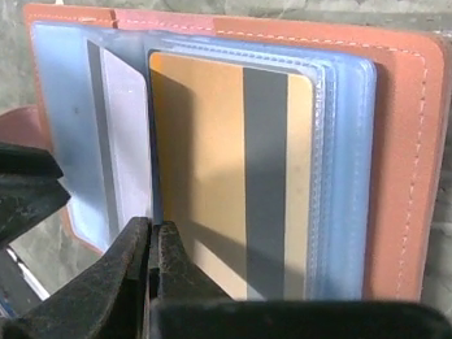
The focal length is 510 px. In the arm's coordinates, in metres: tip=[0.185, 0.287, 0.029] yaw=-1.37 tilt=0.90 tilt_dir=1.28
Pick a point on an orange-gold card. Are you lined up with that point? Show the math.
Orange-gold card: pixel (203, 157)
Spot straight below the gripper: (185, 212)
Offset right in the image ≈ 0.007 m
Offset up in the image ≈ 0.022 m
Image right, in the arm's axes = (cos(yaw), sin(yaw)) = (cos(-1.37), sin(-1.37)) = (0.199, -0.980)
Image up, in the arm's axes = (-sin(yaw), cos(yaw)) = (0.980, 0.199)
Move = offset right * image right + offset up * image up = 0.007 * (0.199, -0.980) + 0.022 * (0.980, 0.199) = (0.023, -0.002) m
New position = tip + move = (0.185, 0.287) + (0.023, -0.002) = (0.208, 0.285) m
Length of the move = sqrt(0.023^2 + (-0.002)^2) = 0.023 m
Lined up (within 0.02 m)? 0.023 >= 0.02, so no
